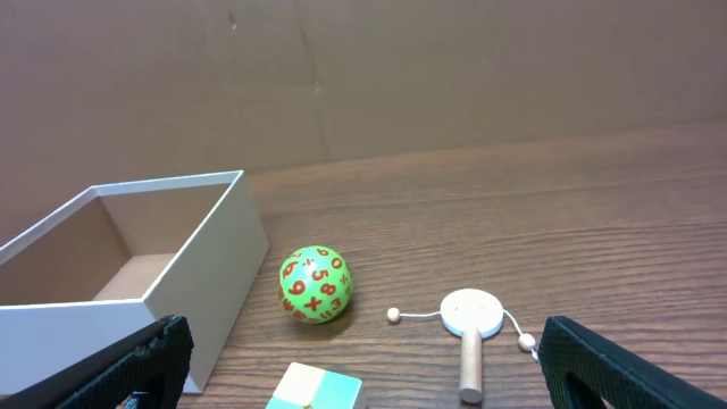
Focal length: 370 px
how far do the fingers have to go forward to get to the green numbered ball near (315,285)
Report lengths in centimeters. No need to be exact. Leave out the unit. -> 17
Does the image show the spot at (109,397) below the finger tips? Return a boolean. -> true
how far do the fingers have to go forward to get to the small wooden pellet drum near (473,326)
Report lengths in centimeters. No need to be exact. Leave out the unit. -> 15
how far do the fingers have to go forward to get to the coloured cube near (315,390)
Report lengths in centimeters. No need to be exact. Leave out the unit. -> 8
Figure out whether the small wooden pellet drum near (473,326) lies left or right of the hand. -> right
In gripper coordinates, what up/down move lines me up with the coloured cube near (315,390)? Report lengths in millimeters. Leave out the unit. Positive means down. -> 123
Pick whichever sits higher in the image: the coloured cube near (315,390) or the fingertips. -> the fingertips
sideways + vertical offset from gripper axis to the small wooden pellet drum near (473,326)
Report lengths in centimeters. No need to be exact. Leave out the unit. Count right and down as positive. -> (9, 14)
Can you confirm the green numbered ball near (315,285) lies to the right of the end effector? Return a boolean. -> false
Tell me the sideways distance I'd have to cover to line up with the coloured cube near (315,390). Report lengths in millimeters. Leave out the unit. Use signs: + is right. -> -28
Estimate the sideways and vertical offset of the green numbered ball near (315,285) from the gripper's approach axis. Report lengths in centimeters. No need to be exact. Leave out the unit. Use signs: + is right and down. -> (-4, 11)
